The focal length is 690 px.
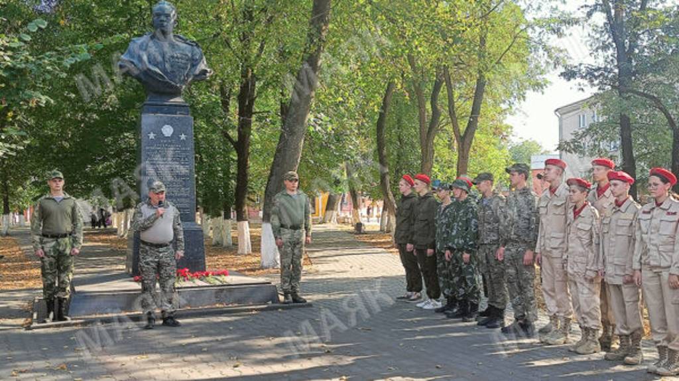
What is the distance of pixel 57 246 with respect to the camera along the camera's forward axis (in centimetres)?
937

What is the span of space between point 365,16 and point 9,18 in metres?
7.59

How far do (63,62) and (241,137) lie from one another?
12.3 meters

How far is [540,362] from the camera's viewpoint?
722cm

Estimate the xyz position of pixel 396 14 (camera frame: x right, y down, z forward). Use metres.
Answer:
(1.31, -4.00, 15.76)

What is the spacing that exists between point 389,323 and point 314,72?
24.5 feet

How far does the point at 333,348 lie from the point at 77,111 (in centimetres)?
1637

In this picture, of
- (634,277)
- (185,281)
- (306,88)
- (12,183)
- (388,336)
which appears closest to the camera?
(634,277)

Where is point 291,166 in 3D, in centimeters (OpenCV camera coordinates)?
(-108, -53, 1551)

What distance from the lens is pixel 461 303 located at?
9.98 m

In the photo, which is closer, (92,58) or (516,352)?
(516,352)

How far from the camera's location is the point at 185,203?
10836 millimetres

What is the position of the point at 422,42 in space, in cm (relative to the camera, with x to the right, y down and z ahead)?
(194, -344, 1614)

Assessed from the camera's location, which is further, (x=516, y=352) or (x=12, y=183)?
(x=12, y=183)

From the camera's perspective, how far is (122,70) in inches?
437

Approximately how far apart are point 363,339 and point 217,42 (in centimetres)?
1224

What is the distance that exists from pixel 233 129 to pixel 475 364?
16559 mm

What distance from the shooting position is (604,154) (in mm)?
19938

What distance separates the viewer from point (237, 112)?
24.9 metres

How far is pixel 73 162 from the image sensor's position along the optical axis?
2189cm

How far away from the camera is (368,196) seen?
3934 cm

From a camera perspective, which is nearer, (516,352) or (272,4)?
(516,352)

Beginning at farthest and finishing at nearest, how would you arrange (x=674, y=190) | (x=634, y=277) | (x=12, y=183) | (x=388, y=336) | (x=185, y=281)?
(x=12, y=183) → (x=674, y=190) → (x=185, y=281) → (x=388, y=336) → (x=634, y=277)
